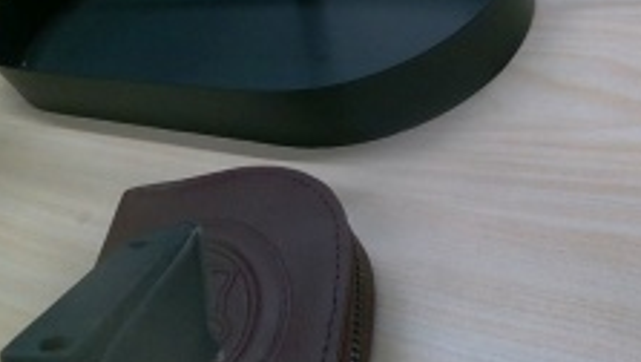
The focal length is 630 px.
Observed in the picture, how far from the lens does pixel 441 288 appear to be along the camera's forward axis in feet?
0.61

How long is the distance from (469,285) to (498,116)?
0.233 feet

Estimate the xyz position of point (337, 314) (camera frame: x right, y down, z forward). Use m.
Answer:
(0.005, 0.034, 0.157)

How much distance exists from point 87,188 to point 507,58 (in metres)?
0.18

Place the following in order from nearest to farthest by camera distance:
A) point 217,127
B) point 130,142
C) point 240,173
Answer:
point 240,173 → point 217,127 → point 130,142

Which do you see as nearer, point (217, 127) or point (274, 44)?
point (217, 127)

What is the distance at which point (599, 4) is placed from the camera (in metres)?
0.24

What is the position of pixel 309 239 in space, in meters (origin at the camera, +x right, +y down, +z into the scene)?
(-0.003, 0.016, 0.173)

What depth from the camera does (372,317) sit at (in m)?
0.18

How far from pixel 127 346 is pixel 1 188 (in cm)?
25.8

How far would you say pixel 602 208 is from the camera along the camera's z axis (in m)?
0.18

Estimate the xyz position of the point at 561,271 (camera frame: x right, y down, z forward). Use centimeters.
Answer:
(7.0, 2.6, 17.4)

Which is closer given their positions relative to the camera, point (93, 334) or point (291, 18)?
point (93, 334)

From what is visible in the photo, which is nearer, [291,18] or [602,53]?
[602,53]

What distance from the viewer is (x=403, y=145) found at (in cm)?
22.9

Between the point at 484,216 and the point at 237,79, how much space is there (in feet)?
0.47

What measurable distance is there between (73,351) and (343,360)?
3.77 inches

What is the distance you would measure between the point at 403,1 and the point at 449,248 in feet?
0.45

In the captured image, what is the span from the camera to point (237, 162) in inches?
10.06

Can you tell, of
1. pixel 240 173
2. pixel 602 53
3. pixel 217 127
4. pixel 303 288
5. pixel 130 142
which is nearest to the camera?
pixel 303 288

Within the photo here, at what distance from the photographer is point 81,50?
0.36 metres

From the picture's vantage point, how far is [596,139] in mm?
200

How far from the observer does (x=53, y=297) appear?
24.1 centimetres
